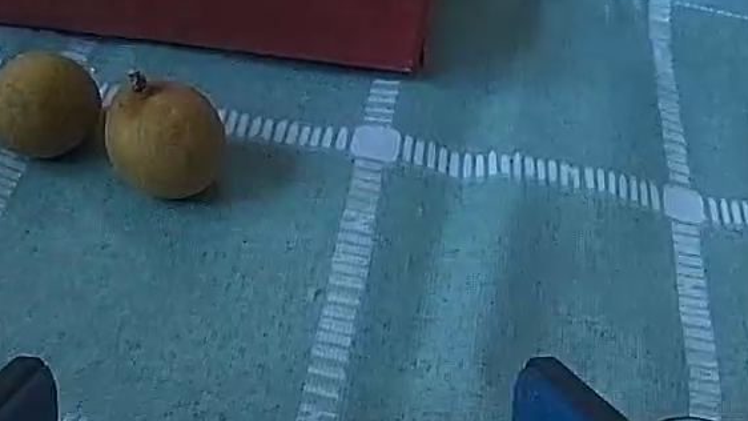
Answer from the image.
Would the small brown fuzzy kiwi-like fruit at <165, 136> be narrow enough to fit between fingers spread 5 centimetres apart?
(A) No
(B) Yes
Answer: (B)
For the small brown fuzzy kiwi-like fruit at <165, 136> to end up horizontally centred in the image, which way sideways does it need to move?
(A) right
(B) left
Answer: (A)
